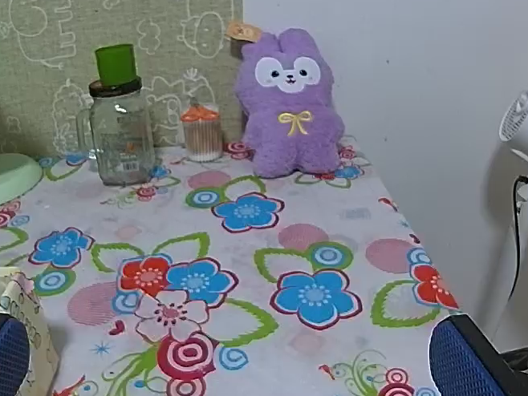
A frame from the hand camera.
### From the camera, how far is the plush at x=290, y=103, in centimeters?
65.0 cm.

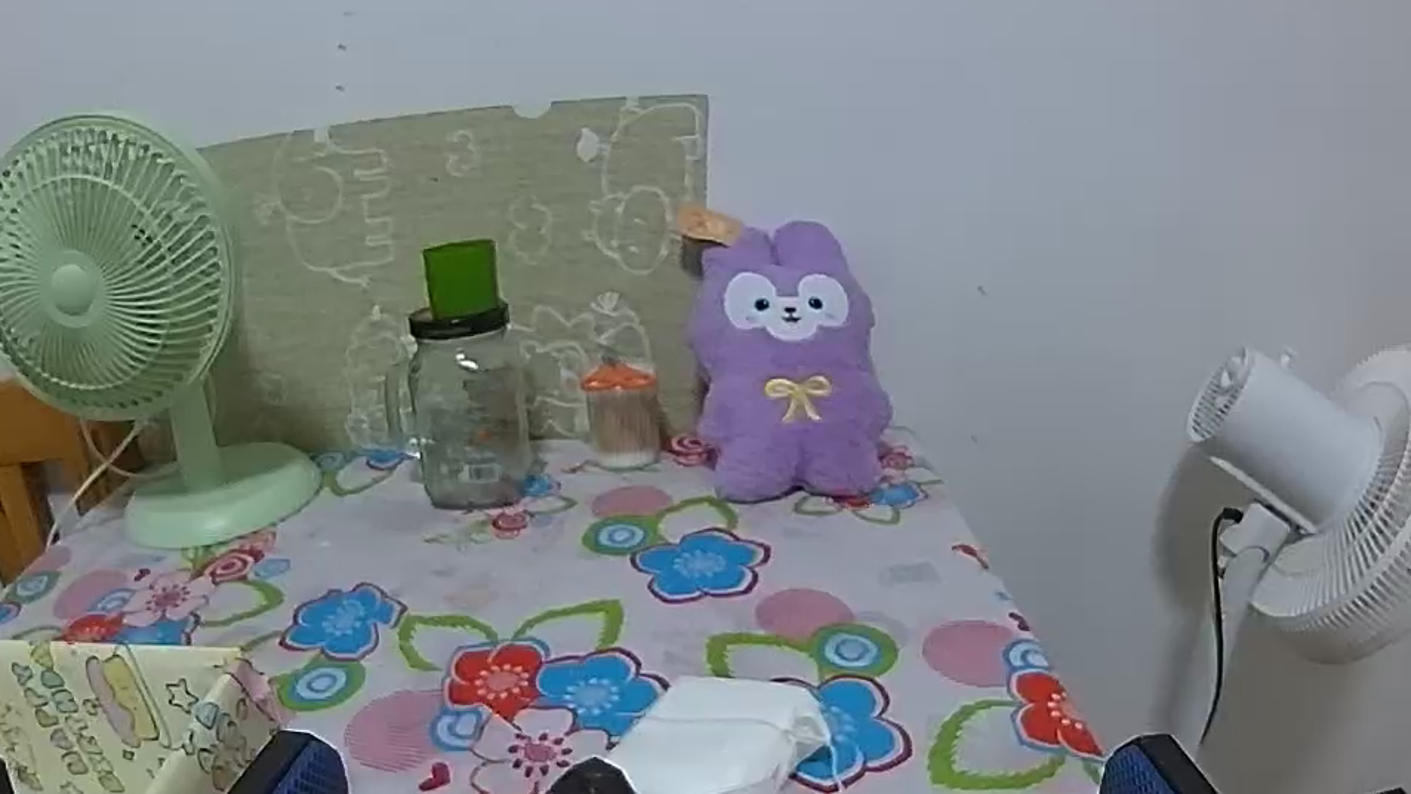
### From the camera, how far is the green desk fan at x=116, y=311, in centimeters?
48.8 cm.

